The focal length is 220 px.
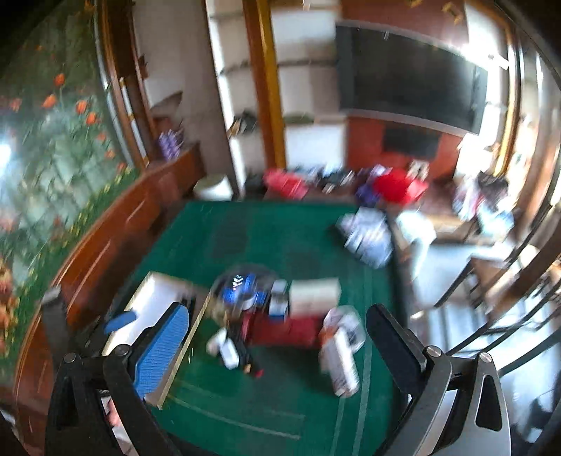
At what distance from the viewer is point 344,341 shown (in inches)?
13.81

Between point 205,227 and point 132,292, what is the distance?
13.44 inches

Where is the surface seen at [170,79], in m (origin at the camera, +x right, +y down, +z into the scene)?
(-0.911, -1.373, 1.265)

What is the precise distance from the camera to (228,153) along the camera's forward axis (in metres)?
1.588

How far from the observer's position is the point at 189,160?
62.84 inches

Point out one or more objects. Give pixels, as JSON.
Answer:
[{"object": "flower mural", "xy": [46, 140]}]

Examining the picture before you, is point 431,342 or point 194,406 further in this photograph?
point 431,342

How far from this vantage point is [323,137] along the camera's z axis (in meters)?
1.489

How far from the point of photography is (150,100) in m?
1.373

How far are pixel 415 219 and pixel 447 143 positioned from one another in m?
0.824

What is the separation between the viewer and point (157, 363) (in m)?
0.070

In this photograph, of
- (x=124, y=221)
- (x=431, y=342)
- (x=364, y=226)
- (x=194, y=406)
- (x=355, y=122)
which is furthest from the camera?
(x=355, y=122)

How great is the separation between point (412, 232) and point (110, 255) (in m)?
1.866

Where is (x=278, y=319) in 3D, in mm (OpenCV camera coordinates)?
(2, 165, 434)

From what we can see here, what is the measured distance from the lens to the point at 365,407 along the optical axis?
0.293 meters

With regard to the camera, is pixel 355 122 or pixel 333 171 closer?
pixel 355 122

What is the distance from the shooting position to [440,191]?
4.708 ft

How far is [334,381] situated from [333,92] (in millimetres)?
1618
